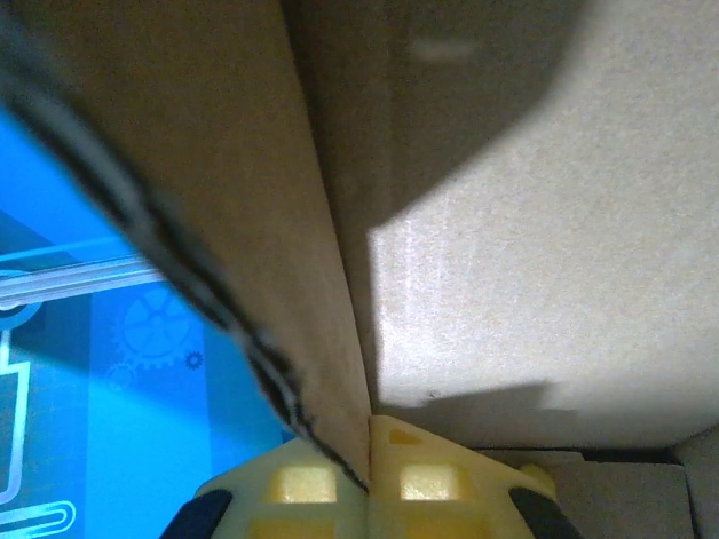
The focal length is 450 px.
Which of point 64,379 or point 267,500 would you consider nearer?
point 267,500

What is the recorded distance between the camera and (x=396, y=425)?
0.279 ft

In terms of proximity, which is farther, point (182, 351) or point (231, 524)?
point (182, 351)

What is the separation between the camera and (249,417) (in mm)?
689

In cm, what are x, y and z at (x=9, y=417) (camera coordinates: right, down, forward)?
(-55.0, 23.2, 69.8)

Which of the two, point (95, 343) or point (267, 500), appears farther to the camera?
point (95, 343)

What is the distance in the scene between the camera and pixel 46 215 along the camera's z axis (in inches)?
24.36

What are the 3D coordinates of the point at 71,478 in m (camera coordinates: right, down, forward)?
(-0.432, 0.314, 0.664)

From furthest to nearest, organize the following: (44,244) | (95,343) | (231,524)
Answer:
(95,343)
(44,244)
(231,524)

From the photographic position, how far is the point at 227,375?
28.06 inches

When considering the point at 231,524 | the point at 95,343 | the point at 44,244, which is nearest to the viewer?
the point at 231,524

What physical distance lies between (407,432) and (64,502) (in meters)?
0.788

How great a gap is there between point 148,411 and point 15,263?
32.0 cm

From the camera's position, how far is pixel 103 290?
76.6cm

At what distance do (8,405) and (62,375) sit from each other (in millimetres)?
89

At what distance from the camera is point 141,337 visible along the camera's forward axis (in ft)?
2.424

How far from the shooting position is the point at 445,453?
0.239 ft

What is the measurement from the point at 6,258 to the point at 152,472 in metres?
0.403

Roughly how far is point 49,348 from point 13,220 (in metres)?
0.236

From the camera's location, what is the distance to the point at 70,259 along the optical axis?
732 mm

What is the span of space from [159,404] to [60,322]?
0.765 feet

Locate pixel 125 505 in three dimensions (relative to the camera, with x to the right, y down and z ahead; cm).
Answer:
(-34.4, 34.6, 64.9)

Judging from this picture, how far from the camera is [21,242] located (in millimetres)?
665
